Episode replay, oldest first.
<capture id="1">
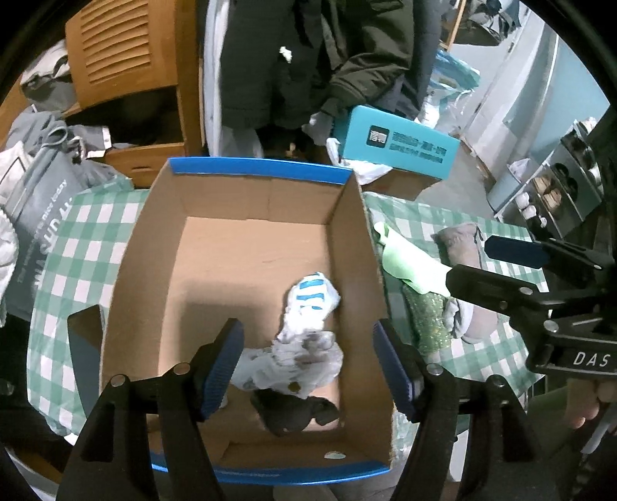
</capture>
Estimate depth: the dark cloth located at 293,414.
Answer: Around 7.5 inches.
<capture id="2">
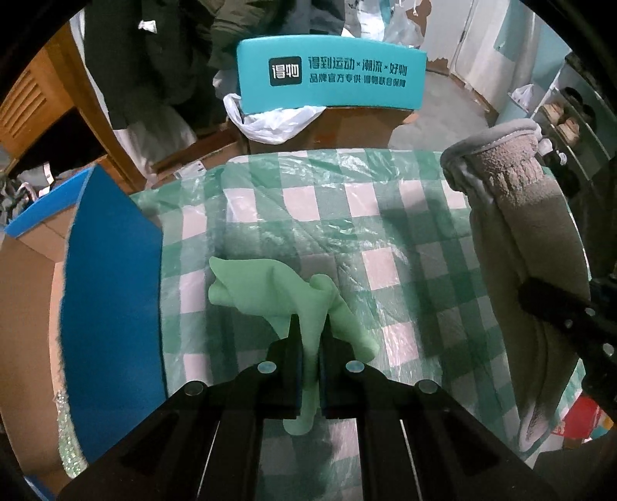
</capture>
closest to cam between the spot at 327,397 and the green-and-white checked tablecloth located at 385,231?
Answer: The spot at 327,397 is the nearer one.
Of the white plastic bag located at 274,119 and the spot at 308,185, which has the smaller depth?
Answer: Pretty sure it's the spot at 308,185.
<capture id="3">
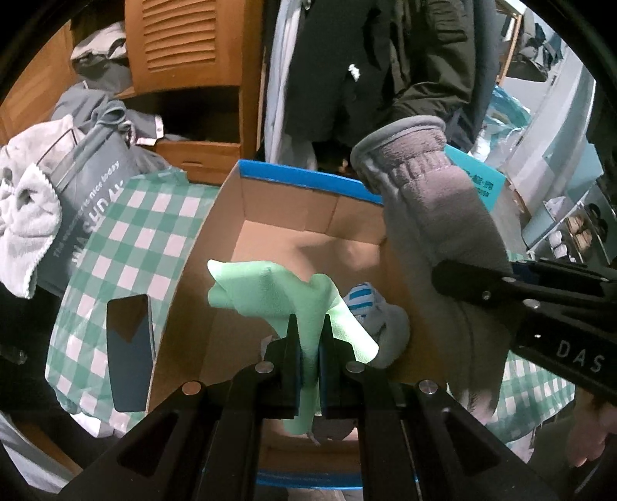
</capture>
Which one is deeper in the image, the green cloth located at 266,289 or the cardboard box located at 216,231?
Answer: The cardboard box, it's more distant.
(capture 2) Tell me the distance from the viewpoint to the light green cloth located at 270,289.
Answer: Roughly 4.4 inches.
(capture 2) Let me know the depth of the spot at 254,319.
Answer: About 6.4 inches.
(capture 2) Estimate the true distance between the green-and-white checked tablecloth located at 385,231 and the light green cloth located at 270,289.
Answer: About 5.4 inches.
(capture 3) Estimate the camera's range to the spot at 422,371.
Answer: Maybe 7.3 inches.
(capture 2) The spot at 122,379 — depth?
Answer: The depth is 3.9 inches.
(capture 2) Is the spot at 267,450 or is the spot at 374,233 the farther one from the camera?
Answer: The spot at 374,233, I'd say.
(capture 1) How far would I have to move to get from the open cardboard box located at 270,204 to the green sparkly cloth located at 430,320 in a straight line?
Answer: ~10.6 inches
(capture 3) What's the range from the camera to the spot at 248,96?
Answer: That's 21.3 inches.
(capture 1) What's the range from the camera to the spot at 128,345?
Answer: It's 6.5 inches away.
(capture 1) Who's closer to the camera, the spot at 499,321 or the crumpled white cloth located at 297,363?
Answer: Closer: the crumpled white cloth located at 297,363
